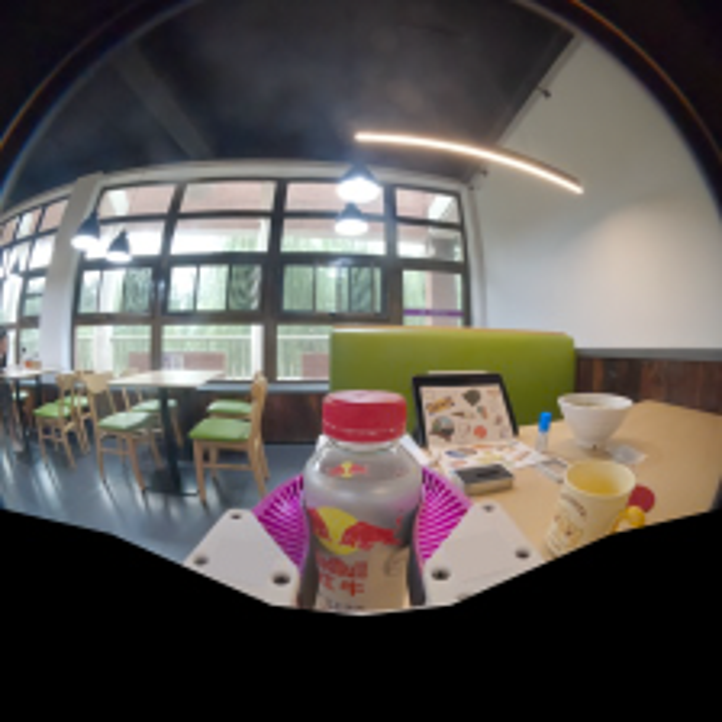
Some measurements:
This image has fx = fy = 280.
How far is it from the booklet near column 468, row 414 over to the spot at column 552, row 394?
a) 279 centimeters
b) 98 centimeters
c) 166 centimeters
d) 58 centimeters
b)

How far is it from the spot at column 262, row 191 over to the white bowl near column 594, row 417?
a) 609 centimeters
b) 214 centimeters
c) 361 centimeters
c)

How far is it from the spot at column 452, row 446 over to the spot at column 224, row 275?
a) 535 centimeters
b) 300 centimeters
b)

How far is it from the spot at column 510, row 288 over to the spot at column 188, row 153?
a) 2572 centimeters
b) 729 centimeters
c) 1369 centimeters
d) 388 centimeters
d)

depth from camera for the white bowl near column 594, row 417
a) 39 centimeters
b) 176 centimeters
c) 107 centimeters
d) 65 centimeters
a)

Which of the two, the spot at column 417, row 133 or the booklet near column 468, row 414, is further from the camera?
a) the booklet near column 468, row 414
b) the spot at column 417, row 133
b)

